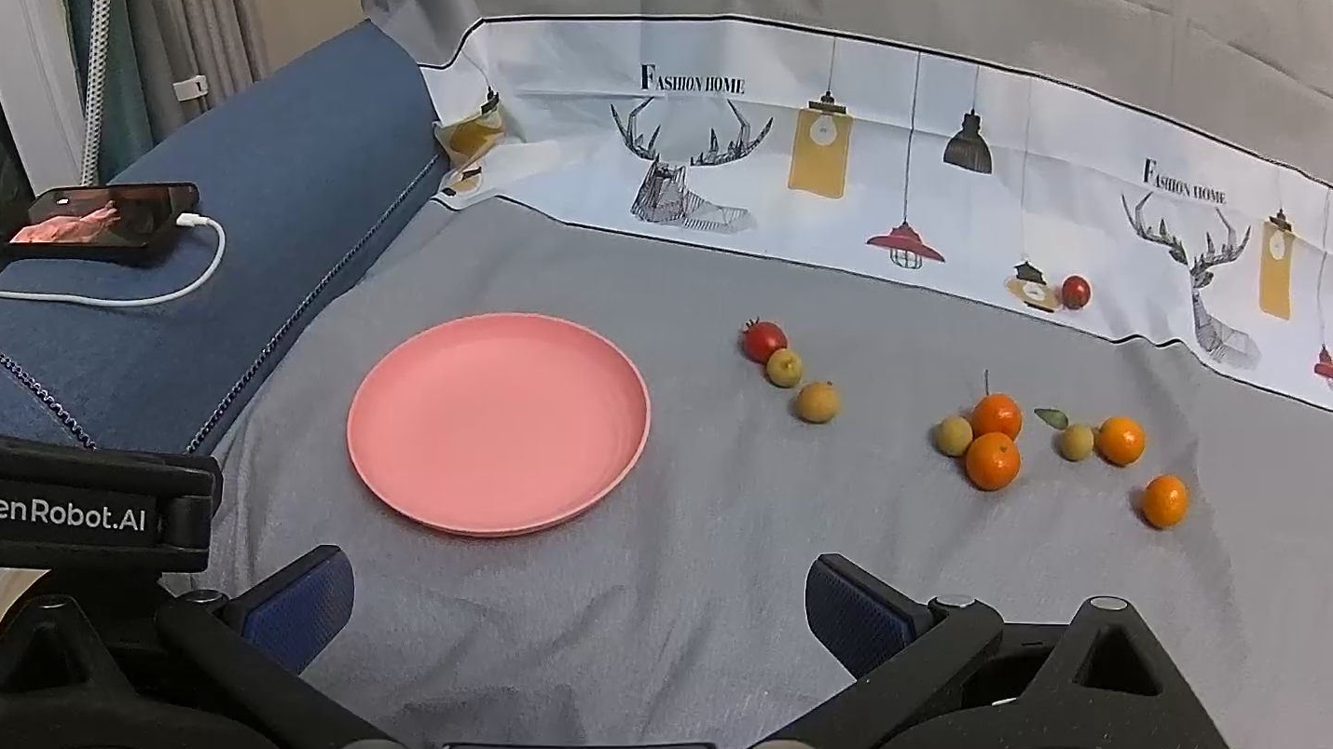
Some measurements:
**Is the breadth of the pink plate at column 491, row 426 smaller than 40 cm? Return a boolean.**
true

**What's the camera depth reading for the grey cloth at column 646, row 619? (Unit: centimetres) Round it.**
37 cm

